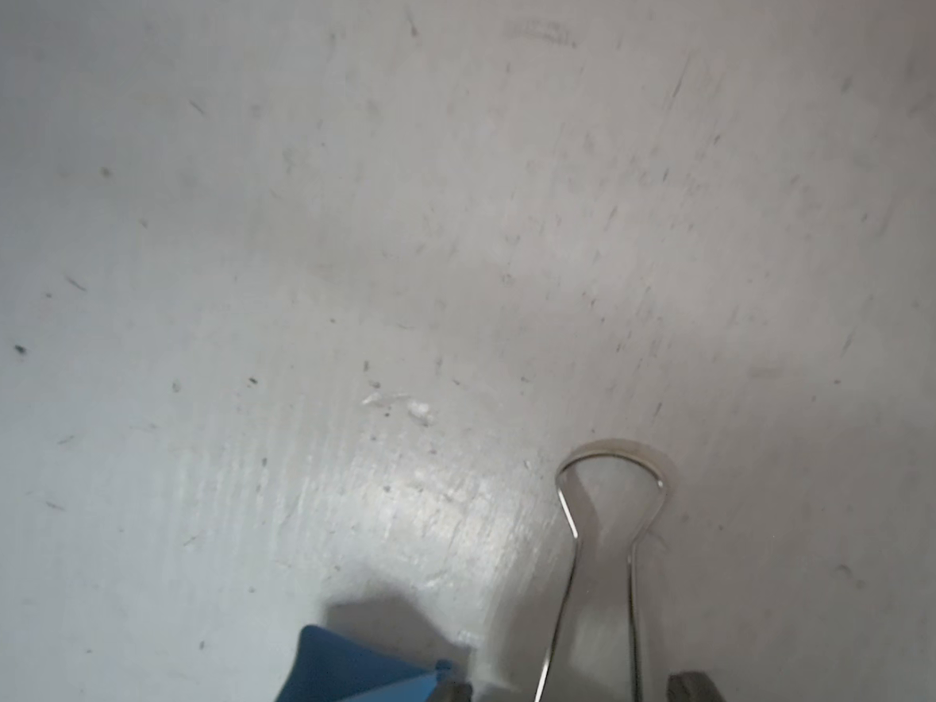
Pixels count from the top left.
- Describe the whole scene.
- The camera looks at a pale, scuffed surface that is mostly empty. Near the bottom, a bent silver wire loop like a binder clip handle runs out of the frame, with part of a blue object to its left. Small dark tips, probably the gripper's, show at the bottom edge on either side of the wire.
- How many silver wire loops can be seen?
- There is one silver wire loop in view.
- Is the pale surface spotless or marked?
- Marked with scuffs and specks
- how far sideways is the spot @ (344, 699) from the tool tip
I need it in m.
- Left by 0.035 m
